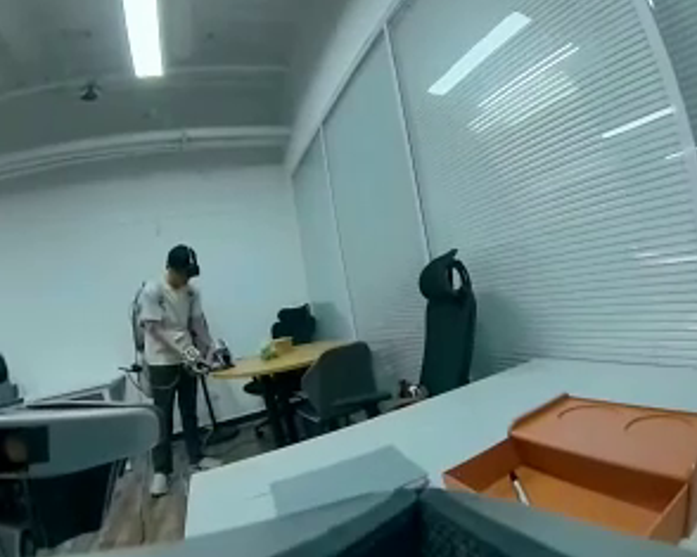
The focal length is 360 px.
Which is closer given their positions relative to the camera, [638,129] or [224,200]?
[638,129]

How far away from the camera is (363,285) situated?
92.92 inches

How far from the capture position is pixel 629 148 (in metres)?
0.69

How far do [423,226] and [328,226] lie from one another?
137.2cm

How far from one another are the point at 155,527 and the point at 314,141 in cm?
296.6

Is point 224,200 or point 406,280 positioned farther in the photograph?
point 224,200

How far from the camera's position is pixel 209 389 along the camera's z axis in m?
3.41

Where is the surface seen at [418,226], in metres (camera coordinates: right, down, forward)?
(0.323, -0.248, 1.651)

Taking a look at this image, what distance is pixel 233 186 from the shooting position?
3.76m

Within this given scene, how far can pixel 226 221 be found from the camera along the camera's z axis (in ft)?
12.18

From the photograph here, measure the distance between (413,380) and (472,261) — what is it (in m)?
0.86

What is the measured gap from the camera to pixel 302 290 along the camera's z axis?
3.85 m

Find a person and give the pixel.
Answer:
[171, 335]

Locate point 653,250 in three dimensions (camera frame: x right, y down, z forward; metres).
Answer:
(0.718, -0.084, 0.668)

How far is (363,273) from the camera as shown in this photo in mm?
2331

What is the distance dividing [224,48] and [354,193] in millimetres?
2386

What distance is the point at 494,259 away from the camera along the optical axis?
1.21 m

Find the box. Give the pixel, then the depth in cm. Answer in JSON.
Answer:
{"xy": [615, 461], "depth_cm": 28.4}

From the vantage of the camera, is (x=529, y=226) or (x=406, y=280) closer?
(x=529, y=226)
